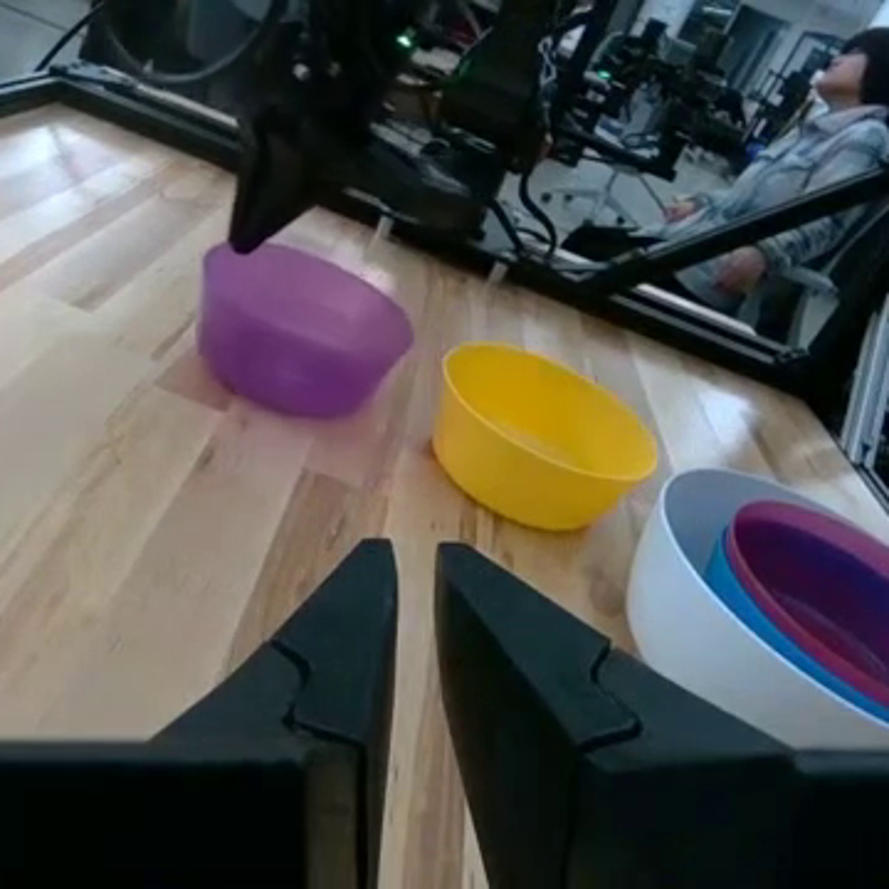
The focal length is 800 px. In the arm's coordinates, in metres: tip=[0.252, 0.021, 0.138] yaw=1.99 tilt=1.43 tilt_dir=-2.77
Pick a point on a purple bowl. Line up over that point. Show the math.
Purple bowl: pixel (865, 613)
Where the gripper would land: below the picture
Error right in the picture ≈ 0.282 m
Error up in the picture ≈ 0.210 m
Picture right, in the arm's axes = (cos(yaw), sin(yaw)) = (cos(1.99), sin(1.99)) = (-0.407, 0.913)
Picture up, in the arm's axes = (-sin(yaw), cos(yaw)) = (-0.913, -0.407)
Move = error right · picture right + error up · picture up = 0.282 · (-0.407, 0.913) + 0.210 · (-0.913, -0.407) = (-0.307, 0.172) m
New position = tip + move = (0.252, 0.021) + (-0.307, 0.172) = (-0.055, 0.193) m
Length of the move = √((-0.307)² + 0.172²) = 0.352 m
Lined up before the move (within 0.02 m)? 0.352 ≥ 0.02, so no
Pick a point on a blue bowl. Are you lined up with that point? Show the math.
Blue bowl: pixel (727, 588)
Where the gripper would land: below the picture
Error right in the picture ≈ 0.178 m
Error up in the picture ≈ 0.170 m
Picture right, in the arm's axes = (cos(yaw), sin(yaw)) = (cos(1.99), sin(1.99)) = (-0.407, 0.913)
Picture up, in the arm's axes = (-sin(yaw), cos(yaw)) = (-0.913, -0.407)
Move = error right · picture right + error up · picture up = 0.178 · (-0.407, 0.913) + 0.170 · (-0.913, -0.407) = (-0.228, 0.093) m
New position = tip + move = (0.252, 0.021) + (-0.228, 0.093) = (0.024, 0.114) m
Length of the move = √((-0.228)² + 0.093²) = 0.246 m
Lined up (within 0.02 m)? 0.246 ≥ 0.02, so no
